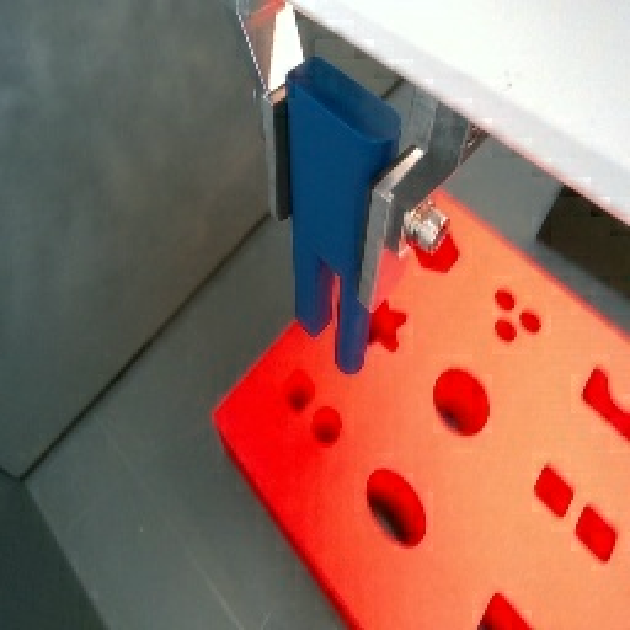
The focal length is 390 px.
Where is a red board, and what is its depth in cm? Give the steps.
Pixel: (476, 468)
Edge pixels: (328, 591), (621, 335)
Span in pixels = √((621 − 328)² + (591 − 335)²) = 389 px
Actual span ≈ 23.8 cm
Depth = focal length × actual span ÷ span in pixels = 390 × 23.8 ÷ 389 = 23.9 cm
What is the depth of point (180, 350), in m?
0.319
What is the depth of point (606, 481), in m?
0.224
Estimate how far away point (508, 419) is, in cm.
24.0
